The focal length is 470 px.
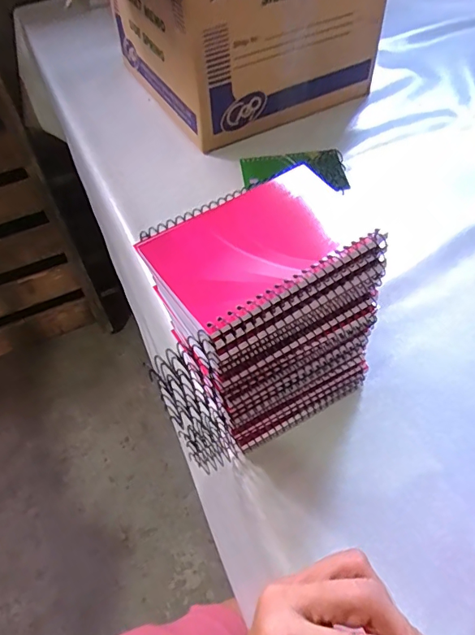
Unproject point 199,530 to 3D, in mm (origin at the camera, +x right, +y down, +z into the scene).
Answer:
(-88, 489, 1084)

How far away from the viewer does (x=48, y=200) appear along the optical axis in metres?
1.199

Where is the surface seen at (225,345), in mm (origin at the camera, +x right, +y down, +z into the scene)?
(-7, 15, 261)

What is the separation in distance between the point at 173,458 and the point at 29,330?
57.0 cm

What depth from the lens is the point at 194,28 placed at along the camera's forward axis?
50.5 centimetres

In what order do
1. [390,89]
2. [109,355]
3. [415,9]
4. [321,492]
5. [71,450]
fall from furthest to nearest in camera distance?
[109,355], [71,450], [415,9], [390,89], [321,492]

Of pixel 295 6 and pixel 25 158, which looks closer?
pixel 295 6

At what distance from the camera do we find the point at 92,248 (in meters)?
1.403

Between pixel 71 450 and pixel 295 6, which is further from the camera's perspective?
pixel 71 450

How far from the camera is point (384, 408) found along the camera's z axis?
1.348ft

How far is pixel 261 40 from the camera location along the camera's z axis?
549 mm

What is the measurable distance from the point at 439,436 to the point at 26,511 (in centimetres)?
107.9

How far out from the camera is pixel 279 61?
0.581 m

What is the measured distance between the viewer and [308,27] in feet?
1.853

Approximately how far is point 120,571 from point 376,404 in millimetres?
897

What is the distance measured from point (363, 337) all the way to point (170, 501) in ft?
3.014

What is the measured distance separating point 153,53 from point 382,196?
1.289ft

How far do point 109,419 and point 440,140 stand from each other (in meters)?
1.004

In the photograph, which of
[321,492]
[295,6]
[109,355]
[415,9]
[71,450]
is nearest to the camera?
[321,492]

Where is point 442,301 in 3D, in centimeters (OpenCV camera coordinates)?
(20.6, -1.6, 47.5)

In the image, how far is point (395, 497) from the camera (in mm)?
367

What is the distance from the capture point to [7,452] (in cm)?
123.1

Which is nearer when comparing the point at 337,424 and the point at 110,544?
the point at 337,424
